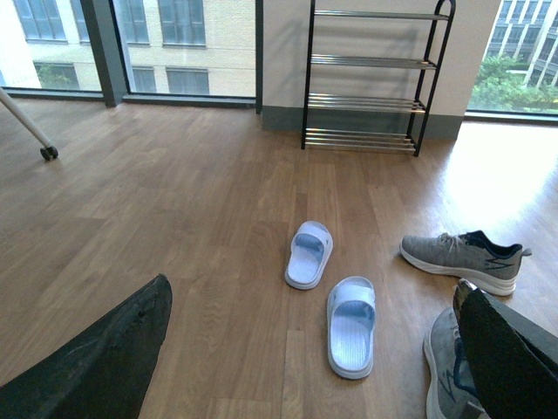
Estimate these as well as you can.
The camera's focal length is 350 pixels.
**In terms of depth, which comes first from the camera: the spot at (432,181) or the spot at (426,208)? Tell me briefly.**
That's the spot at (426,208).

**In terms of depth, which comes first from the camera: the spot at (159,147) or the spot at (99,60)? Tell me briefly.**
That's the spot at (159,147).

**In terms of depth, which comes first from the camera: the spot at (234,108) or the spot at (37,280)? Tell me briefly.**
That's the spot at (37,280).

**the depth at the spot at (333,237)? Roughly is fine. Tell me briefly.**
Roughly 1.0 metres from the viewpoint.

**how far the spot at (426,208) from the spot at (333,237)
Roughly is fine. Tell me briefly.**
Approximately 0.4 metres.

